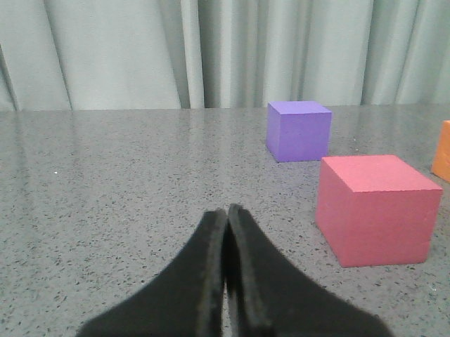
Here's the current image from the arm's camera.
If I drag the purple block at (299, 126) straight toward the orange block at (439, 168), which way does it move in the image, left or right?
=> Right
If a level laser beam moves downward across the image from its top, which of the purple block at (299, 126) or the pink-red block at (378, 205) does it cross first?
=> The purple block
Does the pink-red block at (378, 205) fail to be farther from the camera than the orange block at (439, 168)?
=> Yes
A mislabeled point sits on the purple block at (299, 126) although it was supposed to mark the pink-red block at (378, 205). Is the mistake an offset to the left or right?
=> Left
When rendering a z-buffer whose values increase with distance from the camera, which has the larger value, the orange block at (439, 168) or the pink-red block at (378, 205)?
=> The orange block
